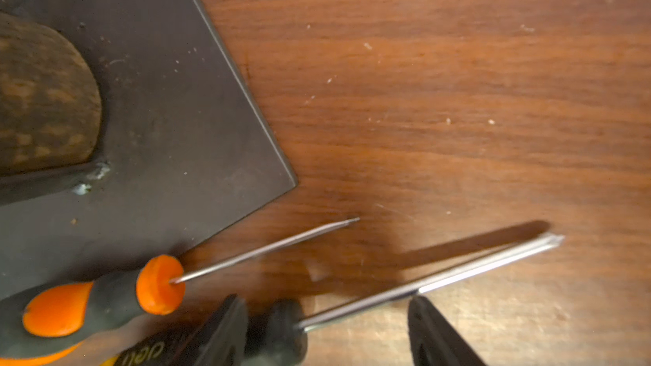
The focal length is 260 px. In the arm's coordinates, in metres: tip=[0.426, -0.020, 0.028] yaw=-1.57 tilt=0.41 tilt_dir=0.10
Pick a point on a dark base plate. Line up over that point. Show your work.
Dark base plate: at (143, 100)
Going straight down, the gripper lands at: (325, 281)
Gap right in the image ≈ -0.069 m
Gap up in the image ≈ 0.068 m
Image right, in the arm's axes = (cos(yaw), sin(yaw)) = (cos(-1.57), sin(-1.57)) = (0.001, -1.000)
Image up, in the arm's axes = (-sin(yaw), cos(yaw)) = (1.000, 0.001)
Move = gap right · image right + gap up · image up = -0.069 · (0.001, -1.000) + 0.068 · (1.000, 0.001) = (0.068, 0.069) m
Target = tip + move = (0.426, -0.020) + (0.068, 0.069) = (0.494, 0.049) m
Length of the move = √(0.068² + 0.069²) = 0.097 m
Lined up to begin with (within 0.02 m)? 0.097 ≥ 0.02, so no
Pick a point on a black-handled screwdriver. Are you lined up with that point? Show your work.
Black-handled screwdriver: at (427, 282)
Going straight down, the gripper lands at: (325, 281)
Gap right in the image ≈ 0.040 m
Gap up in the image ≈ 0.002 m
Image right, in the arm's axes = (cos(yaw), sin(yaw)) = (cos(-1.57), sin(-1.57)) = (0.001, -1.000)
Image up, in the arm's axes = (-sin(yaw), cos(yaw)) = (1.000, 0.001)
Move = gap right · image right + gap up · image up = 0.040 · (0.001, -1.000) + 0.002 · (1.000, 0.001) = (0.002, -0.040) m
Target = tip + move = (0.426, -0.020) + (0.002, -0.040) = (0.428, -0.060) m
Length of the move = √(0.002² + (-0.040)²) = 0.040 m
Lined up (within 0.02 m)? 0.040 ≥ 0.02, so no
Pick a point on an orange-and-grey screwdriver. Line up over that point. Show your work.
Orange-and-grey screwdriver: at (69, 311)
Going straight down, the gripper lands at: (325, 281)
Gap right in the image ≈ -0.089 m
Gap up in the image ≈ -0.002 m
Image right, in the arm's axes = (cos(yaw), sin(yaw)) = (cos(-1.57), sin(-1.57)) = (0.001, -1.000)
Image up, in the arm's axes = (-sin(yaw), cos(yaw)) = (1.000, 0.001)
Move = gap right · image right + gap up · image up = -0.089 · (0.001, -1.000) + (-0.002) · (1.000, 0.001) = (-0.002, 0.089) m
Target = tip + move = (0.426, -0.020) + (-0.002, 0.089) = (0.424, 0.069) m
Length of the move = √((-0.002)² + 0.089²) = 0.089 m
Lined up to begin with (within 0.02 m)? 0.089 ≥ 0.02, so no
